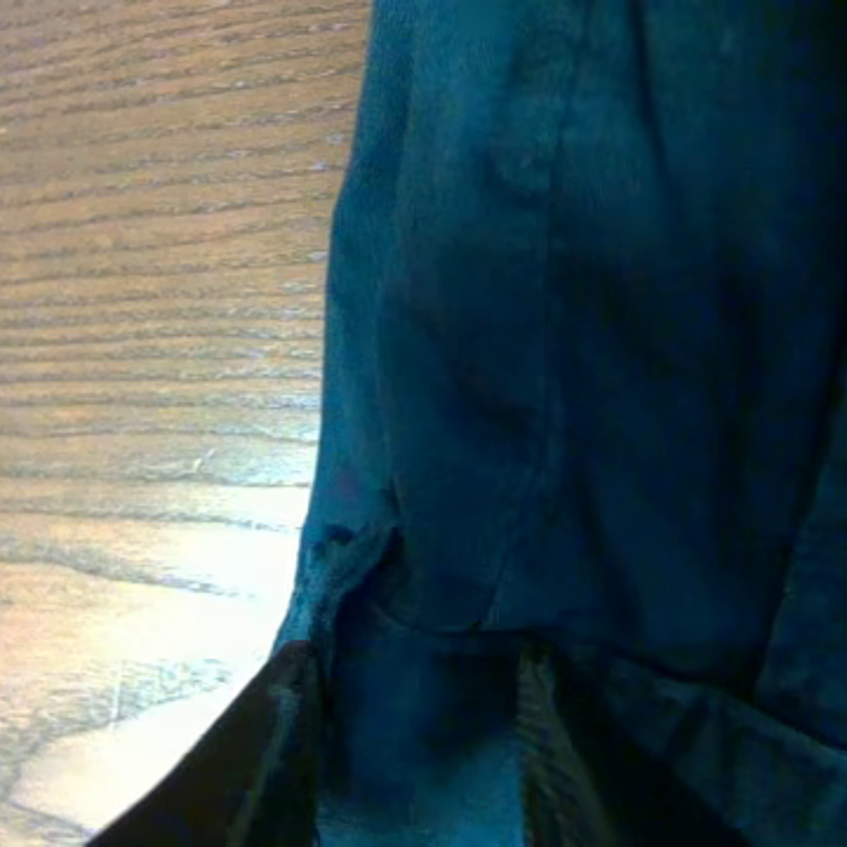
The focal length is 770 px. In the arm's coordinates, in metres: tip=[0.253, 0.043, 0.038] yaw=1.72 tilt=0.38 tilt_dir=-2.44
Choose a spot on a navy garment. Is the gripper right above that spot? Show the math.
Navy garment: pixel (747, 403)
Going straight down, the gripper lands at: (438, 644)
Gap right in the picture ≈ 0.046 m
Gap up in the picture ≈ 0.035 m
Picture right, in the arm's axes = (cos(yaw), sin(yaw)) = (cos(1.72), sin(1.72)) = (-0.149, 0.989)
Picture up, in the arm's axes = (-sin(yaw), cos(yaw)) = (-0.989, -0.149)
Move = gap right × picture right + gap up × picture up = 0.046 × (-0.149, 0.989) + 0.035 × (-0.989, -0.149) = (-0.041, 0.040) m
Goal = tip + move = (0.253, 0.043) + (-0.041, 0.040) = (0.212, 0.083) m
Distance to move = √((-0.041)² + 0.040²) = 0.057 m
Lined up (within 0.02 m)? 0.057 ≥ 0.02, so no
